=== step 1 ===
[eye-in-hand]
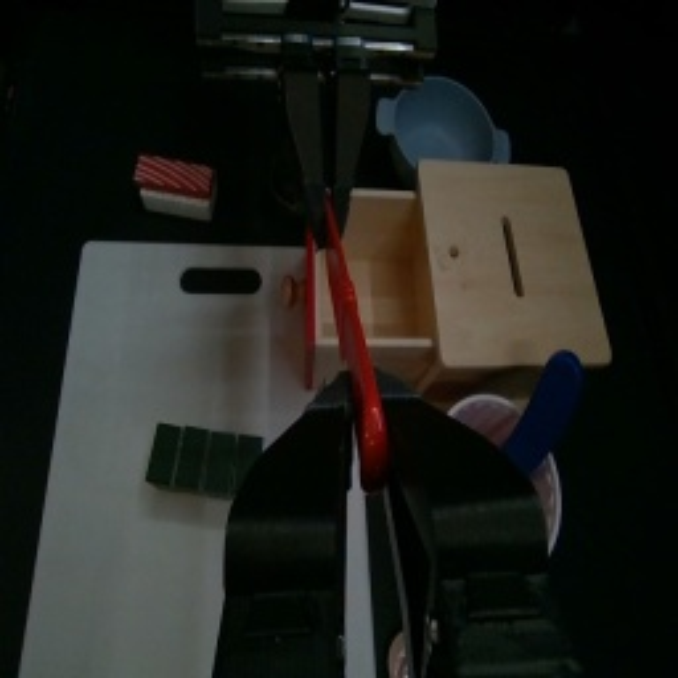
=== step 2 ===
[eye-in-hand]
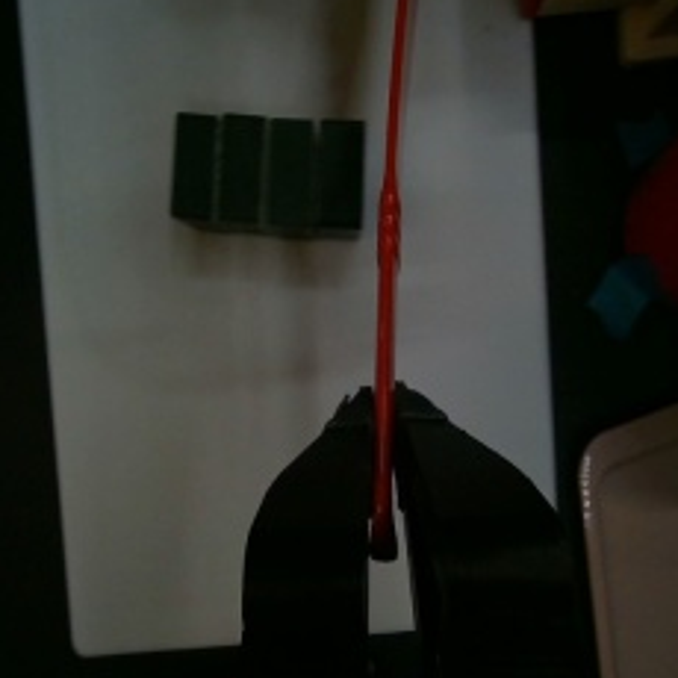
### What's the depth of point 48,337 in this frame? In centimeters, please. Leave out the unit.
23.9

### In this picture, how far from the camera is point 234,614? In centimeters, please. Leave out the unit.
23.9

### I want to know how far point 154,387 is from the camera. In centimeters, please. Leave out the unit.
23.8

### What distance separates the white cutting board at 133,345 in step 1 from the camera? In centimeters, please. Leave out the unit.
36.6

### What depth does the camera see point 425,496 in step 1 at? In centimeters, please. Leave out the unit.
8.0

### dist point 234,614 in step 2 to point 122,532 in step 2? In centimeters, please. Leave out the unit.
6.7

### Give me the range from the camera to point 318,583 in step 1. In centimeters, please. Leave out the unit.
7.1

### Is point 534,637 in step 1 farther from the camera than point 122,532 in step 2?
No

